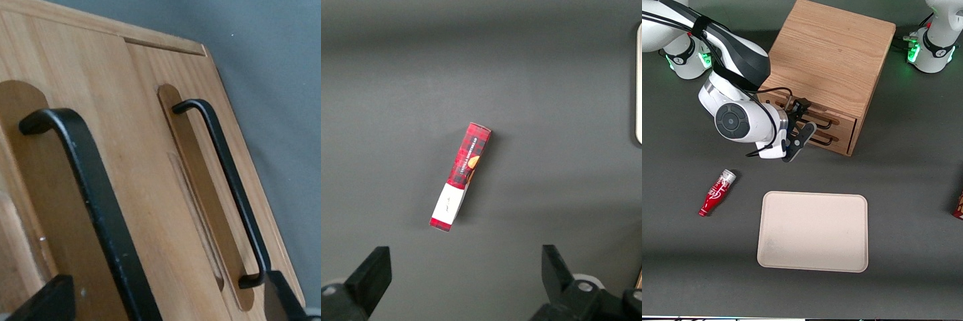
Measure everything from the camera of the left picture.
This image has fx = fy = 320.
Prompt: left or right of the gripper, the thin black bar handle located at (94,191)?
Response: left

